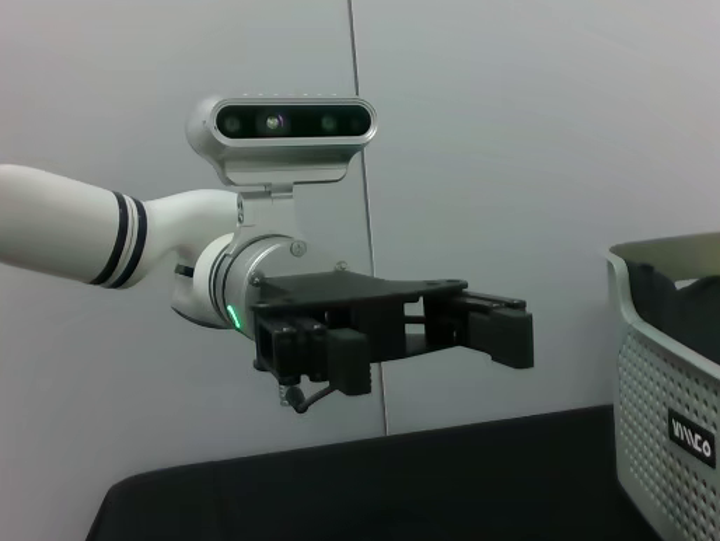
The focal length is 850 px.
**Could you check if the spot at pixel (118, 344) is closer to the camera than 150 cm? Return a boolean.**
True

**What's farther from the viewpoint: the box at (719, 407) or the cloth at (395, 503)?**
cloth

**Depth-wise, the spot at pixel (455, 491) or the spot at pixel (503, 259): which comes first?**
spot at pixel (455, 491)

